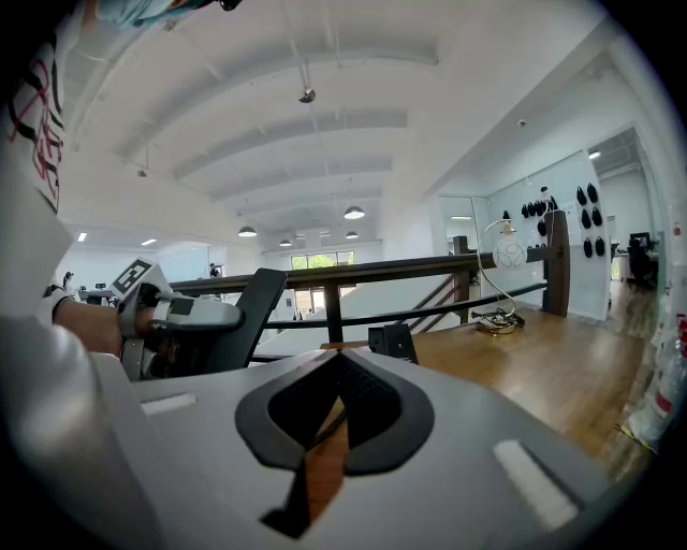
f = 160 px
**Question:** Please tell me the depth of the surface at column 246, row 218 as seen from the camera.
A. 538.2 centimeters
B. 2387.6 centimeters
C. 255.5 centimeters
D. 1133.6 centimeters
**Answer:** A

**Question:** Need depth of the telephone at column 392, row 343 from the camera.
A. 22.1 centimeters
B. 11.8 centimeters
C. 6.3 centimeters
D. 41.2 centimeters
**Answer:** D

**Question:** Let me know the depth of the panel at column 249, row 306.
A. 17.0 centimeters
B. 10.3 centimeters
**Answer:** A

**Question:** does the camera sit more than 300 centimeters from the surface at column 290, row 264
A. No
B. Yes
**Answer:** B

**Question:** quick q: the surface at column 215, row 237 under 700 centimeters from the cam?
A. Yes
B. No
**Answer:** A

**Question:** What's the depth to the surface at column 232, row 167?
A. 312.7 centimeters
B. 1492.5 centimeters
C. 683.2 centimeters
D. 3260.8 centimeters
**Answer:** A

